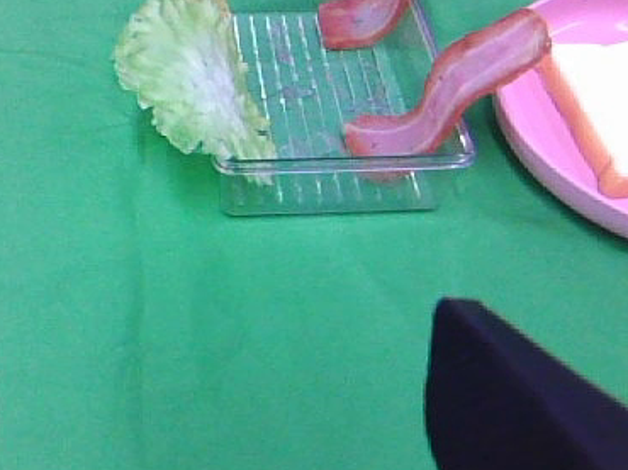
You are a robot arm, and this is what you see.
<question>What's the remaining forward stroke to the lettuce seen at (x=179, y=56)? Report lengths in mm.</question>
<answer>328</answer>
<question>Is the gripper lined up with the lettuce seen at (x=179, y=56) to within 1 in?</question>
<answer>Nope</answer>
